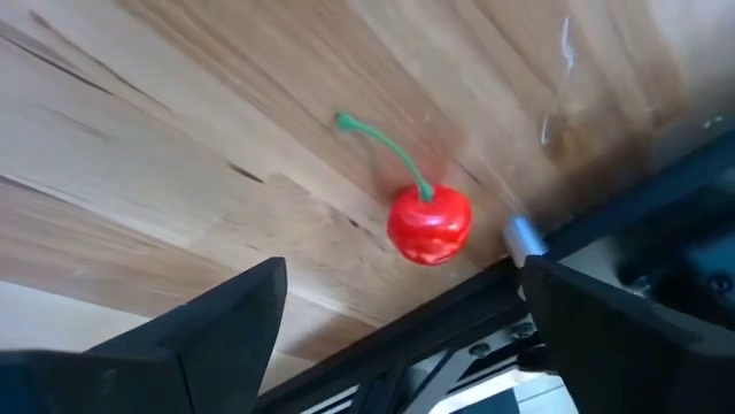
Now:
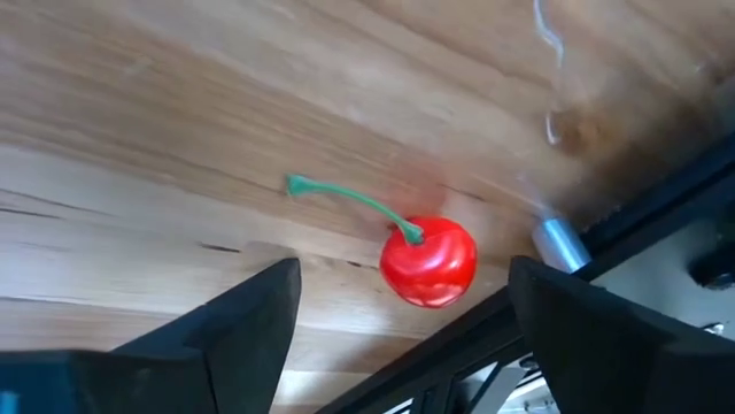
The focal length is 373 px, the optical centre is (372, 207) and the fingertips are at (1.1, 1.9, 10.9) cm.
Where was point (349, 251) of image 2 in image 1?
[356, 207]
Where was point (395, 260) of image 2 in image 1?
[405, 213]
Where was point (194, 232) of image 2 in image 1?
[232, 149]
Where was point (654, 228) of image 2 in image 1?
[600, 237]
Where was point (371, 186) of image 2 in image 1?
[400, 141]
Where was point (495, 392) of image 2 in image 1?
[439, 382]
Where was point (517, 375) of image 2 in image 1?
[464, 363]
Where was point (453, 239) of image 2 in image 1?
[456, 203]
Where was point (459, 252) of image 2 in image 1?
[460, 215]
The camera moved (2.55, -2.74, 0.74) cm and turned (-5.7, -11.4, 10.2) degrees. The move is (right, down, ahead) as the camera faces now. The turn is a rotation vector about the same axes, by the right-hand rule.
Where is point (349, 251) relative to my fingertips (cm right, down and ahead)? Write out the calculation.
In image 1: (356, 207)
Lens distortion: small
With the camera's turn undone = (356, 207) rotated by (5.7, 11.4, -10.2) degrees = (427, 166)
Parallax in y = 166 - 251 = -85 px
Pixels from centre = 166 - 207 = -41 px
Depth = (focal length * move down - pixels from centre * move ahead) / parallax = (373 * (-2.74) - (-41) * 0.74) / (-85) = (-1022.02 - (-30.34)) / (-85) = -991.68 / (-85) = 11.7 cm
Right of the camera = (x - centre x) * depth / focal length = (349 - 372) * 11.7 / 373 = -0.7 cm
Down from the camera = (y - centre y) * depth / focal length = (251 - 207) * 11.7 / 373 = 1.4 cm
Offset = (right, down, depth) - fingertips = (-0.7, 1.4, 11.7) - (1.1, 1.9, 10.9) = (-1.8, -0.5, 0.8) cm
If I closed now, would that point be between the fingertips? maybe
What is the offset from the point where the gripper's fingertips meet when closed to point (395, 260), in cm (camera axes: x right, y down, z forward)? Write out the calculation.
In image 1: (405, 213)
Lens distortion: small
With the camera's turn undone = (405, 213) rotated by (5.7, 11.4, -10.2) degrees = (479, 162)
Parallax in y = 162 - 260 = -98 px
Pixels from centre = 162 - 207 = -45 px
Depth = (focal length * move down - pixels from centre * move ahead) / parallax = (373 * (-2.74) - (-45) * 0.74) / (-98) = (-1022.02 - (-33.3)) / (-98) = -988.72 / (-98) = 10.1 cm
Right of the camera = (x - centre x) * depth / focal length = (395 - 372) * 10.1 / 373 = 0.6 cm
Down from the camera = (y - centre y) * depth / focal length = (260 - 207) * 10.1 / 373 = 1.4 cm
Offset = (right, down, depth) - fingertips = (0.6, 1.4, 10.1) - (1.1, 1.9, 10.9) = (-0.5, -0.5, -0.8) cm
If I closed now, would that point be between the fingertips? yes
